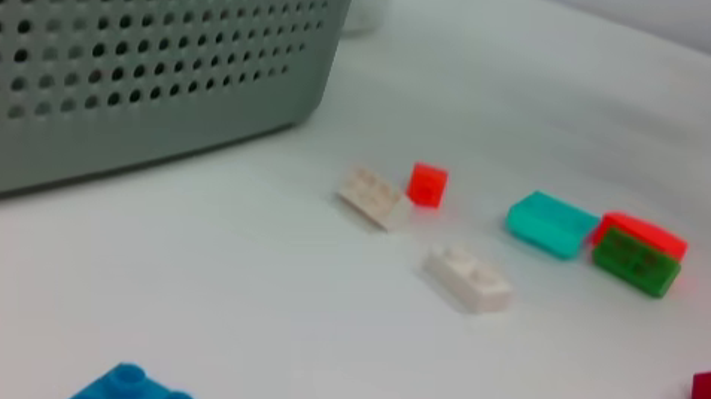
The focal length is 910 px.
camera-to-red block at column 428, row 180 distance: 16 inches
